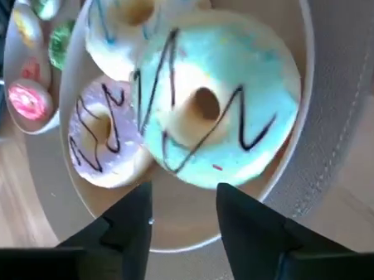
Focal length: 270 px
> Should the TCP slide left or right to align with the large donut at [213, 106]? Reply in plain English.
To line up with the large donut at [213, 106], the gripper must shift right.
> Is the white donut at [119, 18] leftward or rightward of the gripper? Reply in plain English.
Horizontally, the white donut at [119, 18] is offset from the gripper to the left.
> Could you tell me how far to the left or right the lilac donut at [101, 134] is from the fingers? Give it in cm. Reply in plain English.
The side offset from the fingertips to the lilac donut at [101, 134] works out to 5.7 cm left.
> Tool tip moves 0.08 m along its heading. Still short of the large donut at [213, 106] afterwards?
No.
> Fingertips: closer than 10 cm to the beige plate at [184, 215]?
Yes.
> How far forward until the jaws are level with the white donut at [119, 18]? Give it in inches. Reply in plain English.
The white donut at [119, 18] lies ahead of the gripper tips, along the gripper axis, by 3.4 in.
